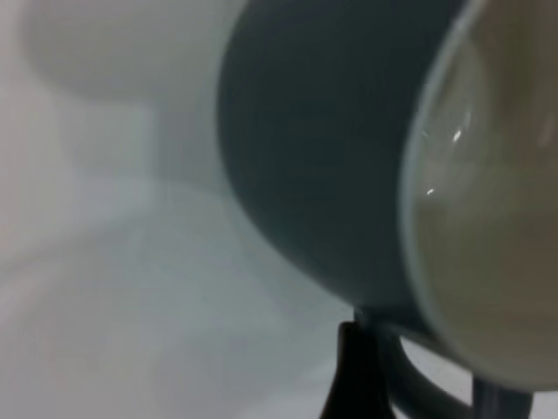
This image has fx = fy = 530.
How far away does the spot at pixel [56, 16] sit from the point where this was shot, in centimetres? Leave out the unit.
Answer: 13.4
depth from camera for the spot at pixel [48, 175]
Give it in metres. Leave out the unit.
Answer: 0.144
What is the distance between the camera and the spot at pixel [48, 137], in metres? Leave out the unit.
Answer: 0.141
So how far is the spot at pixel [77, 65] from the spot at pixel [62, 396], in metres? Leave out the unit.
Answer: 0.098
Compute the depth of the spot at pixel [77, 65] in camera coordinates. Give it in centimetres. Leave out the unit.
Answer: 13.9
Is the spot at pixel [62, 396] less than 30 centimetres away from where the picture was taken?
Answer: yes
